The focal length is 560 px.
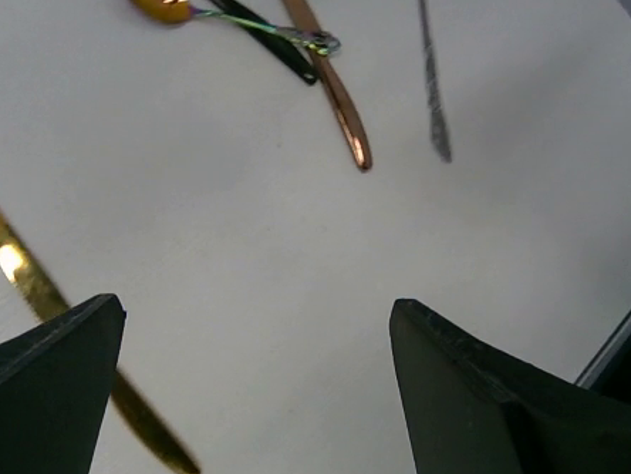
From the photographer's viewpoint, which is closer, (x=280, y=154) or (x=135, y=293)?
(x=135, y=293)

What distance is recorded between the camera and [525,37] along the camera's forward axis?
0.506m

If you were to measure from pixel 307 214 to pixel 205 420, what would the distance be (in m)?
0.155

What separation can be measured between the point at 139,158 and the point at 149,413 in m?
0.163

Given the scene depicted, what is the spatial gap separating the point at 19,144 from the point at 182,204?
10.8 centimetres

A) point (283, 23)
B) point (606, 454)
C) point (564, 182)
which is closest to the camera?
point (606, 454)

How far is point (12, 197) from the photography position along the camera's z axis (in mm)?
327

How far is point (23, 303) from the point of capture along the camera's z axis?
12.49 inches

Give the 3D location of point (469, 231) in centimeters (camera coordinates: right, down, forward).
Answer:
(11.9, -0.4, 44.2)

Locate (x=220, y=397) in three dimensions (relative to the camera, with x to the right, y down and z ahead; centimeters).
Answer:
(-6.0, 10.2, 34.8)

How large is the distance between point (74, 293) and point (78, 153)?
9.1cm

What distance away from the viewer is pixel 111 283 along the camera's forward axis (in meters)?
0.338

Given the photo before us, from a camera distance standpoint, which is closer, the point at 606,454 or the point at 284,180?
the point at 606,454

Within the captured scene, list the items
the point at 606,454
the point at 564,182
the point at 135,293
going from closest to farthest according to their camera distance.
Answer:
the point at 606,454 < the point at 135,293 < the point at 564,182

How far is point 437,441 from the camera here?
10.9 cm

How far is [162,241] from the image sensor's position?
0.355 meters

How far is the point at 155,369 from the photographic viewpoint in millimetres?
337

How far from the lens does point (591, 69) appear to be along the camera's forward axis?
52.7 cm

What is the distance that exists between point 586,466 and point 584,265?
460 mm

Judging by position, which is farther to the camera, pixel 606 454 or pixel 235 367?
pixel 235 367

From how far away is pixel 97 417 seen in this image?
0.129 metres

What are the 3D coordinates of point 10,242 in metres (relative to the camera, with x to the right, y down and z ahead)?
(-0.184, 0.003, 0.321)

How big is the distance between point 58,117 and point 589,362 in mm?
436
